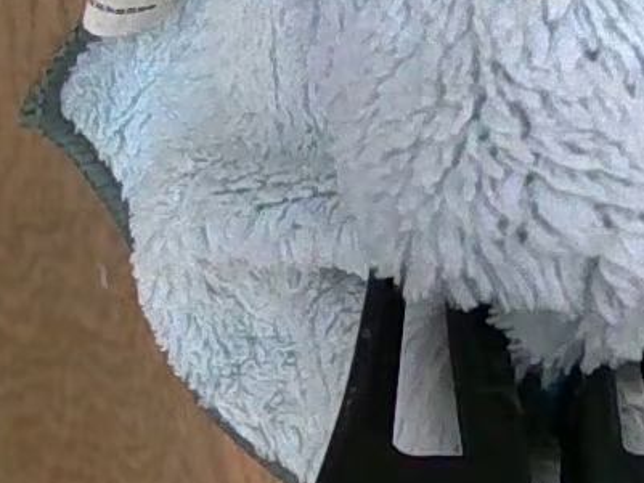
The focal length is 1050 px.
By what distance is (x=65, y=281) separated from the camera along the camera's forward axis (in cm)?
52.7

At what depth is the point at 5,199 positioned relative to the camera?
0.508m

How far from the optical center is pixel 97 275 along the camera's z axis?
0.524 m

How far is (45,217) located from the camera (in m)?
0.510

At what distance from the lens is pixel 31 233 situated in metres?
0.516

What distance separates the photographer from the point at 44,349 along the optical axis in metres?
0.546

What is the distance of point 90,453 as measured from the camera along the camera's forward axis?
57.5 cm

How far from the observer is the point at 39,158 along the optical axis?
0.496m

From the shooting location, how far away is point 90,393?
1.827ft
